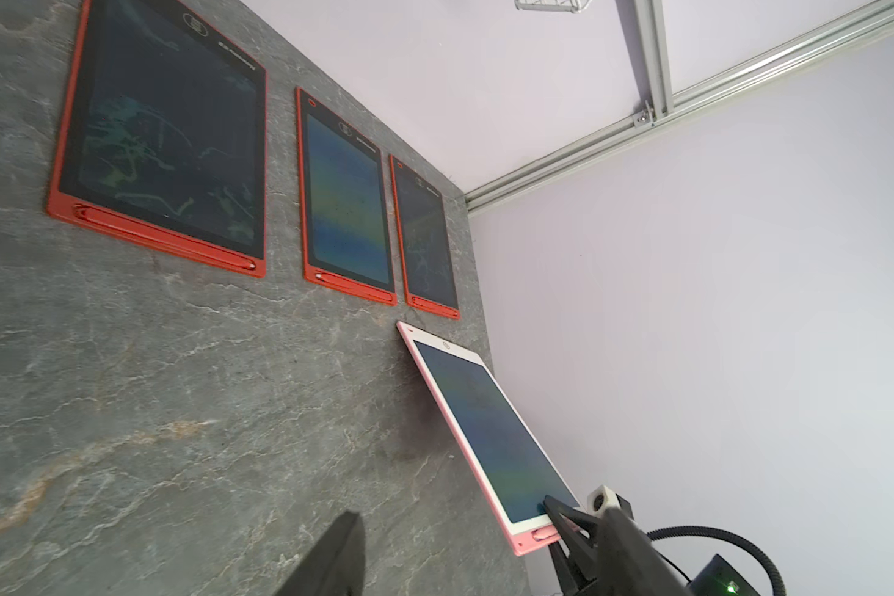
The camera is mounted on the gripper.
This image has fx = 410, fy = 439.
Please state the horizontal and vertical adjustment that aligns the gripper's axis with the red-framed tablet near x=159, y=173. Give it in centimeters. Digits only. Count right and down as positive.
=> -23.4, -3.0
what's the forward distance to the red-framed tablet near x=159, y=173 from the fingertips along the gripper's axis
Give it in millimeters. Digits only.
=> 253
